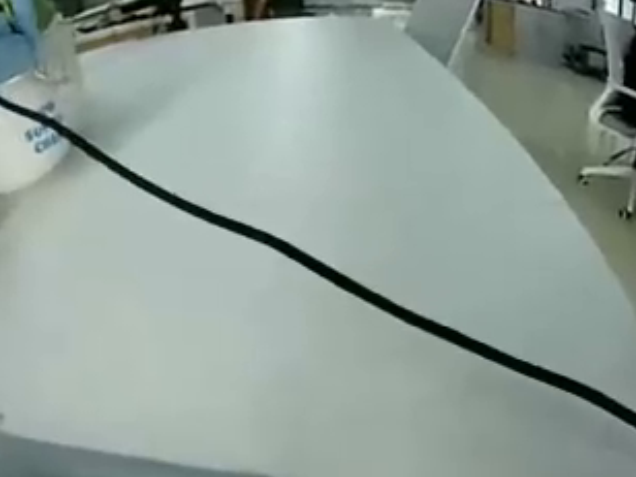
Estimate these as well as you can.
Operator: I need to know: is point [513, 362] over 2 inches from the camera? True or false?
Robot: True.
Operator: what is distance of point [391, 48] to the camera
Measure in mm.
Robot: 693 millimeters.
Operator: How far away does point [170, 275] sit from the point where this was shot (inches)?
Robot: 7.9 inches.
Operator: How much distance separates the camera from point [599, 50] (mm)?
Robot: 4099 millimeters.
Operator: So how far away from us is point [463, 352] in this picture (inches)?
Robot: 6.1 inches.
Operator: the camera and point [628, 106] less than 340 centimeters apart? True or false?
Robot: True.
